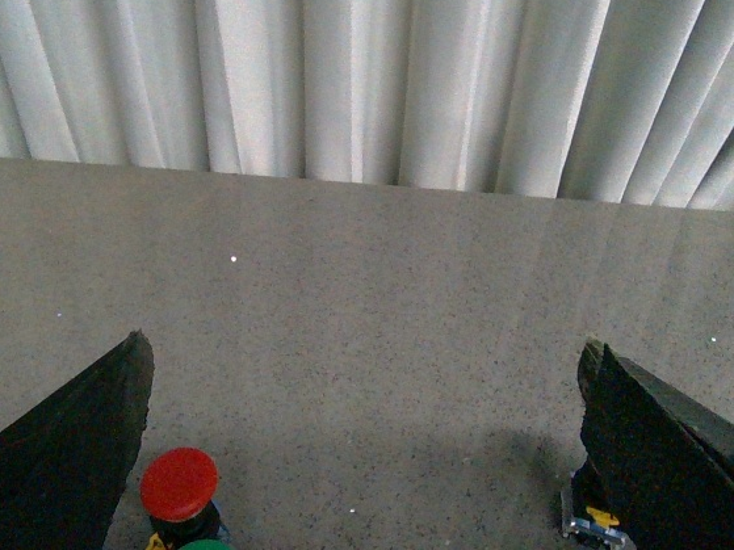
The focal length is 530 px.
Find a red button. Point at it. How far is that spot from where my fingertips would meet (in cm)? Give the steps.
Where the fingertips would meet: pixel (359, 353), depth ≈ 10.2 cm
Red button: pixel (177, 487), depth ≈ 25.8 cm
Ahead = object depth - fingertip depth = 25.8 - 10.2 = 15.6 cm
Right of the fingertips ≈ -7.6 cm
Down from the fingertips ≈ 10.0 cm
Total distance = sqrt(ahead^2 + right^2 + down^2) = sqrt(15.6^2 + (-7.6)^2 + 10.0^2) = 20.0 cm
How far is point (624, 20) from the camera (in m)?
0.566
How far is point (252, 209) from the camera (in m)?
0.659
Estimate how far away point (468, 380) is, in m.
0.411
